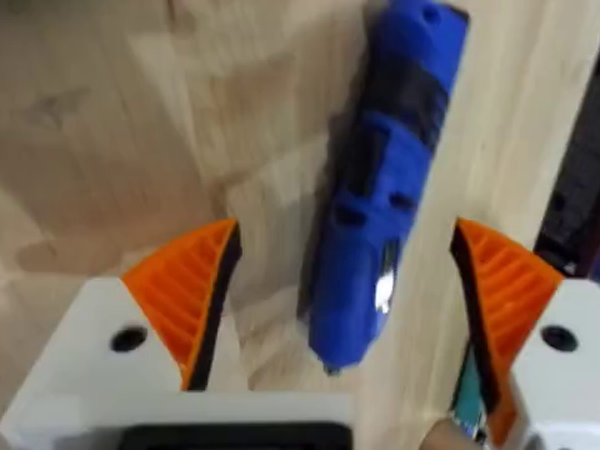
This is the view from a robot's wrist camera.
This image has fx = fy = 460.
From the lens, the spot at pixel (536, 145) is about 333 mm away.
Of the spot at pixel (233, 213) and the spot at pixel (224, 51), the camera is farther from the spot at pixel (233, 213).
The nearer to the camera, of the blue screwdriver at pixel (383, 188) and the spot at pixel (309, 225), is the blue screwdriver at pixel (383, 188).
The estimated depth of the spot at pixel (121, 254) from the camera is 181 mm.
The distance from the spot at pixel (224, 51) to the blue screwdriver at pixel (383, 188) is 79 mm.
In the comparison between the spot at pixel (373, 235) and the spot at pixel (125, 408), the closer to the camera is the spot at pixel (125, 408).
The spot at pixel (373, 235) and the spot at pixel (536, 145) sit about 215 mm from each other.
